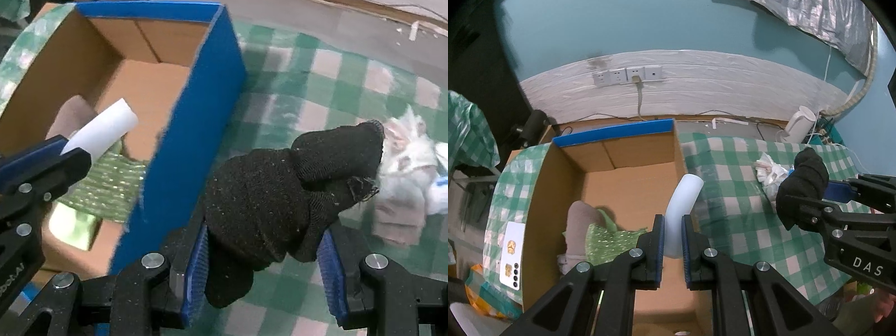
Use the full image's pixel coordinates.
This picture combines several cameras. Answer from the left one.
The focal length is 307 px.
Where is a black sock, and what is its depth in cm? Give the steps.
Position in the image: (287, 187)
Opposite edges: (261, 148), (316, 254)
Apparent size = sqrt((316 - 261)^2 + (254 - 148)^2) = 119 px
Real size: about 4.3 cm
Distance from the camera = focal length * real size / apparent size = 307 * 4.3 / 119 = 11.1 cm
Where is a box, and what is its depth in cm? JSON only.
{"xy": [197, 83], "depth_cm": 24.3}
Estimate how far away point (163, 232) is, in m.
0.231
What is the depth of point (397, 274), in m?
0.068
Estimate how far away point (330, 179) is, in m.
0.106
